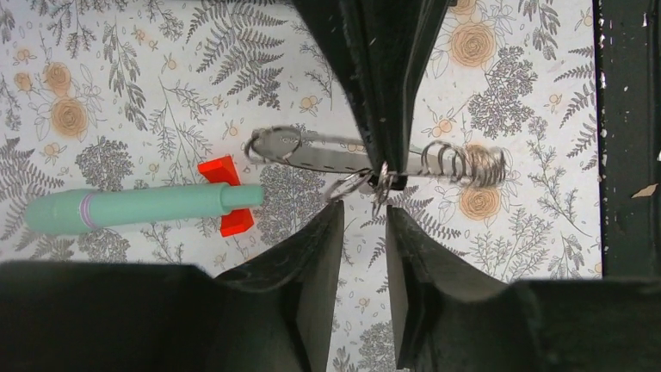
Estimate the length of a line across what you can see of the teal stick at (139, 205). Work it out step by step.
Actual size: about 24.0 cm
Endpoints: (24, 216), (264, 195)
Size in pixels = sqrt((264 - 24)^2 + (216 - 195)^2) = 241 px
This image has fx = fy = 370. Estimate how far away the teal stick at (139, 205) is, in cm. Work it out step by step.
Depth = focal length * actual size / size in pixels = 370 * 24.0 / 241 = 36.8 cm
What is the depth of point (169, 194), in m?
0.354
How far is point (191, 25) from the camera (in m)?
0.356
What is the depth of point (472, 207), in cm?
36.4
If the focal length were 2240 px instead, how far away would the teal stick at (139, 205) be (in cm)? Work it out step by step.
Depth = focal length * actual size / size in pixels = 2240 * 24.0 / 241 = 223.1 cm
